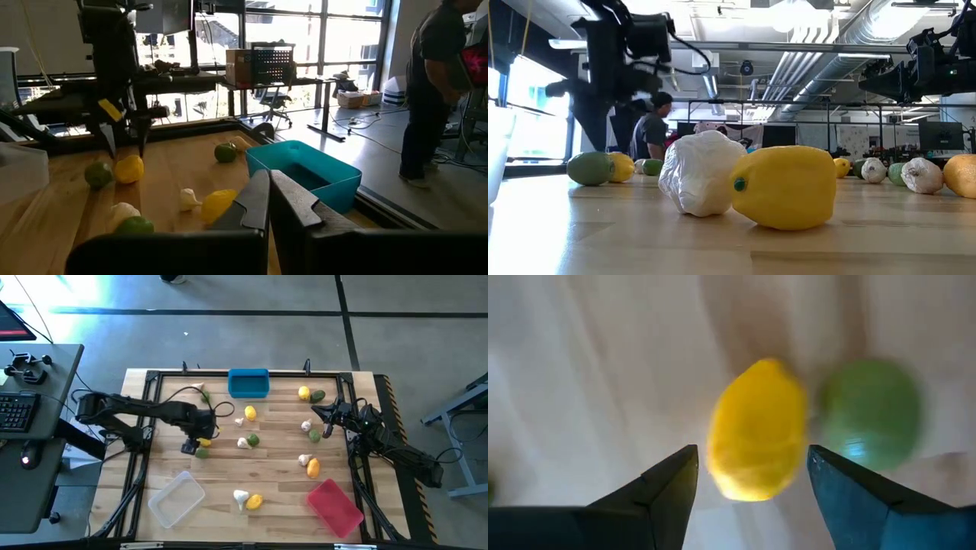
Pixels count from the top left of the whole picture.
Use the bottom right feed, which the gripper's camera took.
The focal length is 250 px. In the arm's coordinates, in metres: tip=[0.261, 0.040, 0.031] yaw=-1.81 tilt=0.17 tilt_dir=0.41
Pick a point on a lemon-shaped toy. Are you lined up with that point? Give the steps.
Lemon-shaped toy: pixel (758, 430)
Spot straight below the gripper: (756, 457)
Gap right in the image: about 0.000 m
Gap up in the image: about 0.012 m
Image right, in the arm's axes = (cos(yaw), sin(yaw)) = (cos(-1.81), sin(-1.81)) = (-0.237, -0.972)
Image up, in the arm's axes = (-sin(yaw), cos(yaw)) = (0.972, -0.237)
Move = gap right * image right + gap up * image up = 0.000 * (-0.237, -0.972) + 0.012 * (0.972, -0.237) = (0.012, -0.003) m
Target = tip + move = (0.261, 0.040) + (0.012, -0.003) = (0.273, 0.037) m
Length of the move = sqrt(0.012^2 + (-0.003)^2) = 0.012 m
Lined up (within 0.02 m)? 0.012 < 0.02, so yes
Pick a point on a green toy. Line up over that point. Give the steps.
Green toy: pixel (870, 412)
Spot straight below the gripper: (756, 457)
Gap right in the image: about 0.047 m
Gap up in the image: about 0.021 m
Image right, in the arm's axes = (cos(yaw), sin(yaw)) = (cos(-1.81), sin(-1.81)) = (-0.237, -0.972)
Image up, in the arm's axes = (-sin(yaw), cos(yaw)) = (0.972, -0.237)
Move = gap right * image right + gap up * image up = 0.047 * (-0.237, -0.972) + 0.021 * (0.972, -0.237) = (0.009, -0.051) m
Target = tip + move = (0.261, 0.040) + (0.009, -0.051) = (0.270, -0.011) m
Length of the move = sqrt(0.009^2 + (-0.051)^2) = 0.052 m
Lined up to begin with (within 0.02 m)? 0.052 >= 0.02, so no
